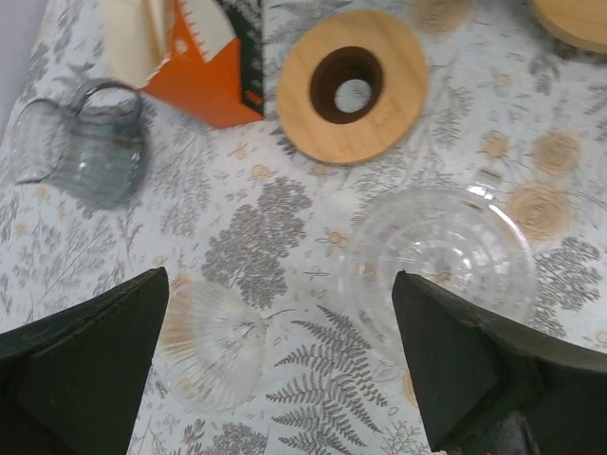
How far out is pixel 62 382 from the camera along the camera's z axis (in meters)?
0.079

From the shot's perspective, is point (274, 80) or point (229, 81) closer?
point (229, 81)

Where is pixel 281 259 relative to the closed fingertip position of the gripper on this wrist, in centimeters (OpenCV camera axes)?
(-1.1, 0.8, 21.0)

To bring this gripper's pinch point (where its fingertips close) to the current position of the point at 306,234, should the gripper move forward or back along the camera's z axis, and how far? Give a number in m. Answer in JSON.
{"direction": "forward", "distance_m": 0.203}

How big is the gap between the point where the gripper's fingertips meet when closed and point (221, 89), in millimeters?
209

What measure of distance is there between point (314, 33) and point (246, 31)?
60 millimetres

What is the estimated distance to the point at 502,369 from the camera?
79 millimetres

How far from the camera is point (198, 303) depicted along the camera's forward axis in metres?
0.389

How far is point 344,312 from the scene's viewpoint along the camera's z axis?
336 mm

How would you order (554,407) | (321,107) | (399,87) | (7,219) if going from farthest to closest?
1. (7,219)
2. (321,107)
3. (399,87)
4. (554,407)

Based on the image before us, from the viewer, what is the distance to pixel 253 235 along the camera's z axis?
371mm

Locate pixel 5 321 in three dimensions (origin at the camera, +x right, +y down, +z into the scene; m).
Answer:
(-0.383, 0.121, 0.500)

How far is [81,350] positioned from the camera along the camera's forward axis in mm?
86

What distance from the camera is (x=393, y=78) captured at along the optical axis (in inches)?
11.98

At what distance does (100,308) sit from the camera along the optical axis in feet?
0.331

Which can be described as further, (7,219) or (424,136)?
(7,219)

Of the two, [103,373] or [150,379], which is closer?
[103,373]

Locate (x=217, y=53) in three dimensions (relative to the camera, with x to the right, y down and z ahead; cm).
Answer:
(-6.5, -13.2, 30.6)

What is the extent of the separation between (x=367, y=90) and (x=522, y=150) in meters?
0.125

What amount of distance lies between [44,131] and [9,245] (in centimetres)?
24.0

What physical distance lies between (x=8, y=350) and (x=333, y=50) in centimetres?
30.9

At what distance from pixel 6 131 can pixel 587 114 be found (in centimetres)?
63.1

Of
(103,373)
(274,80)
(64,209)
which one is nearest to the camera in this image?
(103,373)

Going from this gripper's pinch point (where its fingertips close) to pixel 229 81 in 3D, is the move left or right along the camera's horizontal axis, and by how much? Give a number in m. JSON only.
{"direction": "left", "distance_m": 0.049}

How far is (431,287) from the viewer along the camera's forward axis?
0.123 metres

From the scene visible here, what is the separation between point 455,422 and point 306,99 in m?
0.278

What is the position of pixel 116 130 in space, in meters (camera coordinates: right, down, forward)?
(-0.179, -0.093, 0.381)
